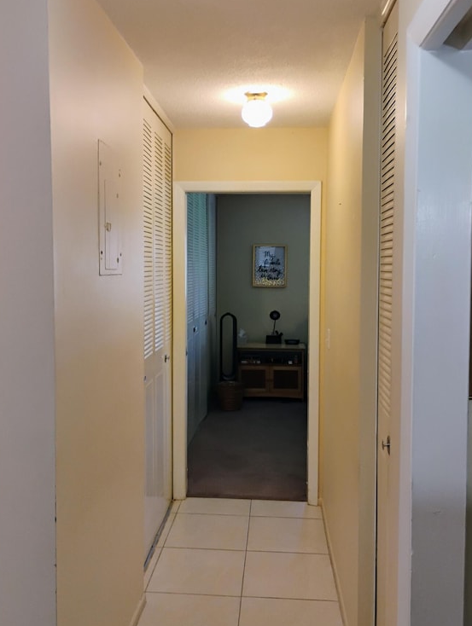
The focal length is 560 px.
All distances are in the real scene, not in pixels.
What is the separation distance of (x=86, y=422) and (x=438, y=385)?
109 cm

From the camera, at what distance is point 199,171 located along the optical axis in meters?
3.57

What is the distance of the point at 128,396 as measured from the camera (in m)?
2.26

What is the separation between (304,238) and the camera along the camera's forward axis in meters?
6.47

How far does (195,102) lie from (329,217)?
105cm

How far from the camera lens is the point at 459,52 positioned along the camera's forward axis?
1116 millimetres

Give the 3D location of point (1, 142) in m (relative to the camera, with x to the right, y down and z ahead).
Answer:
(-0.62, -0.45, 1.47)

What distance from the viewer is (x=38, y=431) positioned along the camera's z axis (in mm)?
1505

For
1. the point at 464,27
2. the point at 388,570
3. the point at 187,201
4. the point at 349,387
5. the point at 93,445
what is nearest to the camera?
the point at 464,27

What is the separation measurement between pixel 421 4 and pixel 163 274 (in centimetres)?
246

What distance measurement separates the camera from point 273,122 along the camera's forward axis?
337 centimetres

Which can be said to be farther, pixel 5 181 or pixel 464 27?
pixel 5 181

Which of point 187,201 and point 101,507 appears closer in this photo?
point 101,507

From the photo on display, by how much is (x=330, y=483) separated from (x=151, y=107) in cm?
229

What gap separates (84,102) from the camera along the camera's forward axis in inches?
67.2

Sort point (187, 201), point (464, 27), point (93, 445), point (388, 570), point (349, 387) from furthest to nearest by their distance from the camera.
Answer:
point (187, 201) > point (349, 387) > point (93, 445) > point (388, 570) > point (464, 27)

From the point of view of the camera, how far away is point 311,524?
11.1ft

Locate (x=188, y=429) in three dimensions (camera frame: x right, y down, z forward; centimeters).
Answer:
(-39, 96, 460)

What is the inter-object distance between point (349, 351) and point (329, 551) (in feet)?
4.27

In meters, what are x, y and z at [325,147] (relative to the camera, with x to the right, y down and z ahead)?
(0.57, -1.05, 3.51)

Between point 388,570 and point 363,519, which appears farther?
point 363,519

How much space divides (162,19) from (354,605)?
2.27 metres

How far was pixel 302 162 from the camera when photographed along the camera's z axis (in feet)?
11.6
